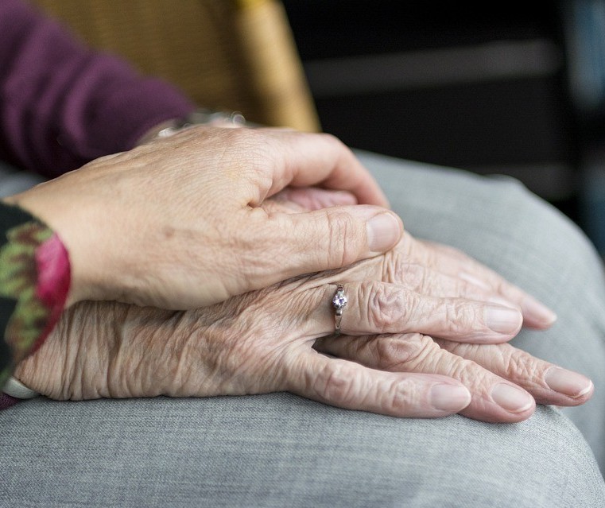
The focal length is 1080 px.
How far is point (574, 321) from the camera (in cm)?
43.7
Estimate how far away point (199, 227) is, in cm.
36.5
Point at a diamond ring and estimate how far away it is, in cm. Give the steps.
Pixel: (339, 307)
Edge pixels: (337, 335), (340, 284)
Span in pixels = √((340 − 337)² + (335 − 284)²) = 51 px
Physical span ≈ 1.8 cm
Depth = focal length × physical span ÷ span in pixels = 1080 × 1.8 ÷ 51 = 38.1 cm
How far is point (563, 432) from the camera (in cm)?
37.4
